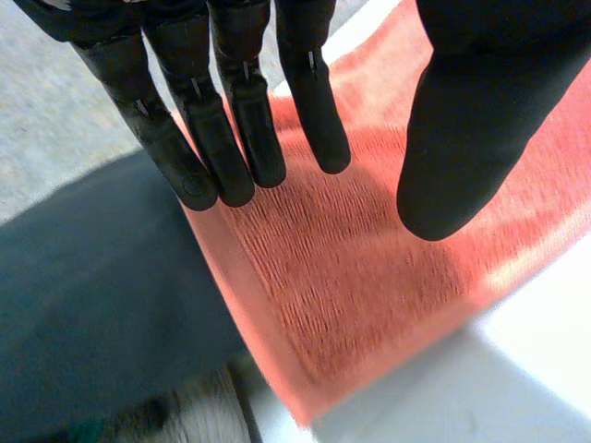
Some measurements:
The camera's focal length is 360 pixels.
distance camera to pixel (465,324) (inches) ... 6
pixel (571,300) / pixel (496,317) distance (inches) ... 1
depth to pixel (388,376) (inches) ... 6
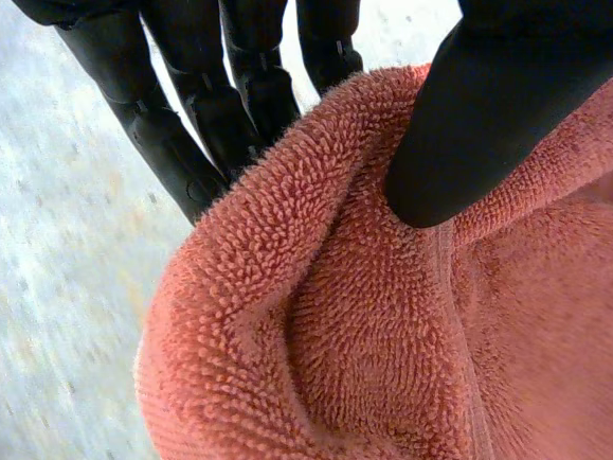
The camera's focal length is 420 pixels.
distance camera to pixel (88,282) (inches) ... 21
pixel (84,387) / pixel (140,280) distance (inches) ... 6
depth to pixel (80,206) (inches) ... 22
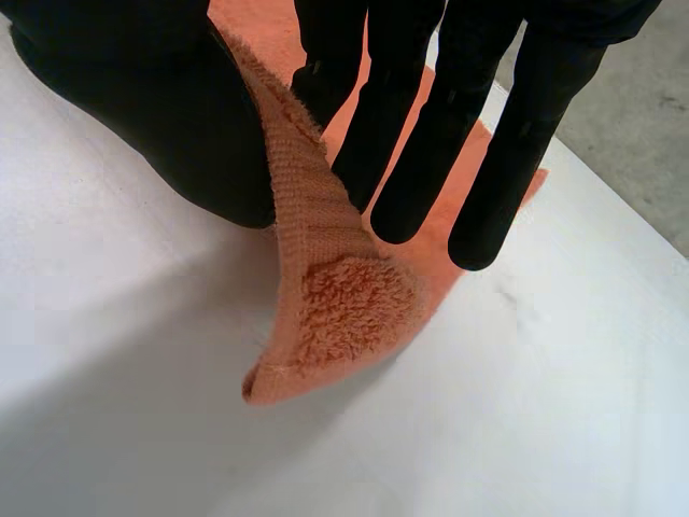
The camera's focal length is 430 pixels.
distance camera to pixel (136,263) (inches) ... 6
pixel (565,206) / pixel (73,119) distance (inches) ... 16
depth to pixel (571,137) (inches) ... 22
